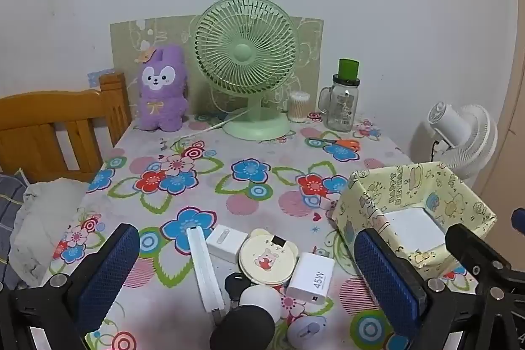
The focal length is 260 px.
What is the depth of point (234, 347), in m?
0.20
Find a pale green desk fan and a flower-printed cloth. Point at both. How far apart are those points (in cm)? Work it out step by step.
Pale green desk fan: at (246, 43), depth ≈ 45.5 cm
Flower-printed cloth: at (164, 185), depth ≈ 45.3 cm
Gap in the image plane ≈ 30.4 cm
Depth gap = 45.5 − 45.3 = 0.2 cm
Distance = √(gap in the image plane² + depth gap²) = √(30.4² + 0.2²) = 30.4 cm
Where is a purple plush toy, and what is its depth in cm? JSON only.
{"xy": [164, 106], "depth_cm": 61.1}
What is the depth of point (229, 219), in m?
0.38
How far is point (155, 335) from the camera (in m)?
0.22
